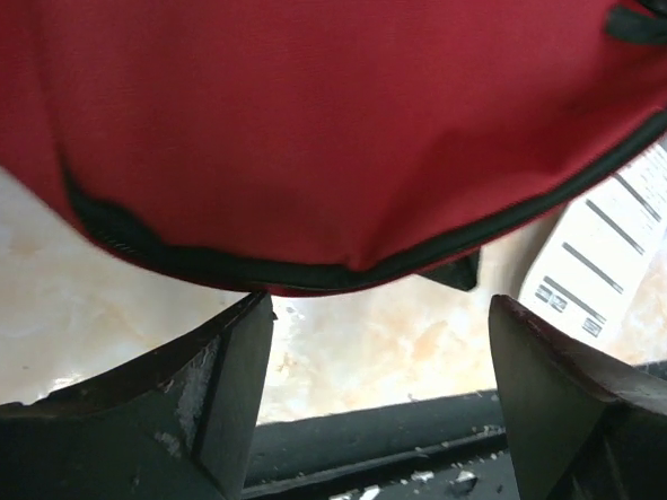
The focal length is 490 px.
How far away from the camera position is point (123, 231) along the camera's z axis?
0.158 m

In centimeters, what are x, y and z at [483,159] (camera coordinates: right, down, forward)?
(5.4, -3.3, 17.2)

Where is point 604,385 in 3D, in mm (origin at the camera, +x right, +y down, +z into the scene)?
(44, 22, 75)

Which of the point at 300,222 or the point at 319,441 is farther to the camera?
the point at 319,441

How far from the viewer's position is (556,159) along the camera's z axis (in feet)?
0.538

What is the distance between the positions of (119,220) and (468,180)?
116 mm

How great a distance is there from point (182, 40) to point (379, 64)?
0.203 ft

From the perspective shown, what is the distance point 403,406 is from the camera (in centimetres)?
23.4

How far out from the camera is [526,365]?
10.4 cm

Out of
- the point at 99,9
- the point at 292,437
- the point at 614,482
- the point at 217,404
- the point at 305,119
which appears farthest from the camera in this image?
the point at 292,437

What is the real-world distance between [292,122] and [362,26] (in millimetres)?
39

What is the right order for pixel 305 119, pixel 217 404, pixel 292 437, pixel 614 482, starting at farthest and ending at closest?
pixel 292 437 → pixel 305 119 → pixel 217 404 → pixel 614 482

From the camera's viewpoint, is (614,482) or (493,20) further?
(493,20)

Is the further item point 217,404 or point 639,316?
point 639,316

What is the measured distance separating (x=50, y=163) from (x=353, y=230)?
9.6 cm

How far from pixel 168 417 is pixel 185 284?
9.7cm

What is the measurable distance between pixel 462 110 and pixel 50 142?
131 millimetres

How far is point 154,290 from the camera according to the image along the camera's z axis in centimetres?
16.9

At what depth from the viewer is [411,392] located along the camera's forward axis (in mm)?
233

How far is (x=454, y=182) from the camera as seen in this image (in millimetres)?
172

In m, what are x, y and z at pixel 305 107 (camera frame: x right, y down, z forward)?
(-0.009, -0.046, 0.160)

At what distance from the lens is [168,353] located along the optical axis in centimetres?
9.9

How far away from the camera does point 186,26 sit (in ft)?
0.473
